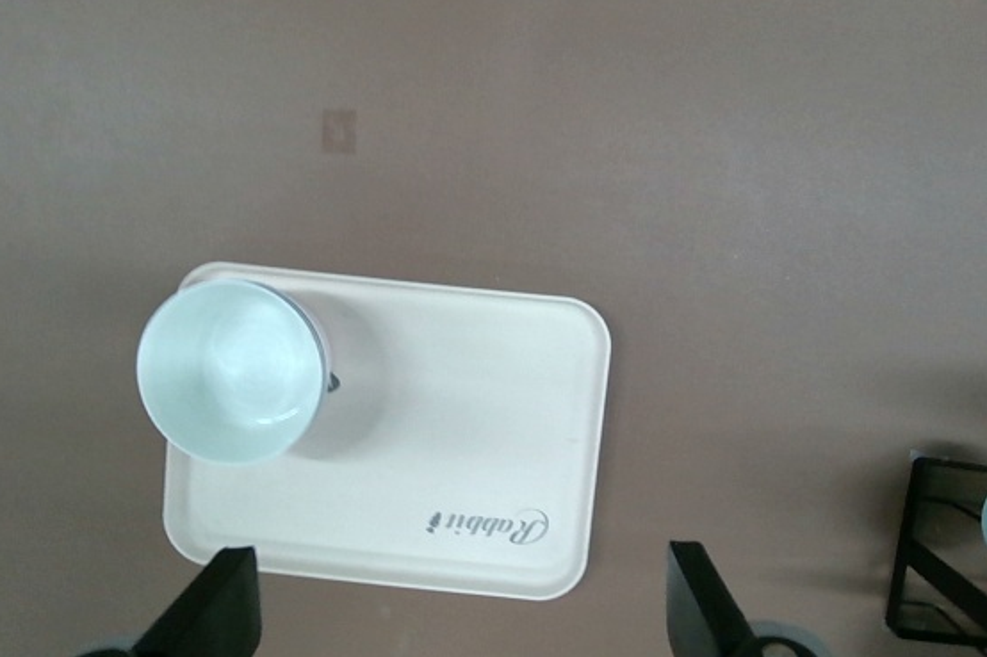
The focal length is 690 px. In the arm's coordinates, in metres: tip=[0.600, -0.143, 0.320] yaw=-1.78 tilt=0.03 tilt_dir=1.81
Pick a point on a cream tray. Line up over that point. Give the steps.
Cream tray: pixel (505, 449)
Going straight down, the gripper lands at: (509, 337)
Offset right in the image ≈ -0.006 m
Offset up in the image ≈ -0.080 m
Image right, in the arm's axes = (cos(yaw), sin(yaw)) = (cos(-1.78), sin(-1.78)) = (-0.208, -0.978)
Image up, in the arm's axes = (-sin(yaw), cos(yaw)) = (0.978, -0.208)
Move = offset right * image right + offset up * image up = -0.006 * (-0.208, -0.978) + (-0.080) * (0.978, -0.208) = (-0.077, 0.023) m
Goal = tip + move = (0.600, -0.143) + (-0.077, 0.023) = (0.523, -0.120) m
Distance to move = sqrt((-0.077)^2 + 0.023^2) = 0.080 m
Lined up to begin with (within 0.02 m)? 0.080 >= 0.02, so no
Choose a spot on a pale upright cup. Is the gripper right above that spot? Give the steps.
Pale upright cup: pixel (228, 369)
Going straight down, the gripper lands at: (509, 337)
Offset right in the image ≈ -0.194 m
Offset up in the image ≈ -0.016 m
Image right, in the arm's axes = (cos(yaw), sin(yaw)) = (cos(-1.78), sin(-1.78)) = (-0.208, -0.978)
Image up, in the arm's axes = (-sin(yaw), cos(yaw)) = (0.978, -0.208)
Move = offset right * image right + offset up * image up = -0.194 * (-0.208, -0.978) + (-0.016) * (0.978, -0.208) = (0.025, 0.193) m
Goal = tip + move = (0.600, -0.143) + (0.025, 0.193) = (0.625, 0.050) m
Distance to move = sqrt(0.025^2 + 0.193^2) = 0.195 m
Lined up (within 0.02 m)? 0.195 >= 0.02, so no
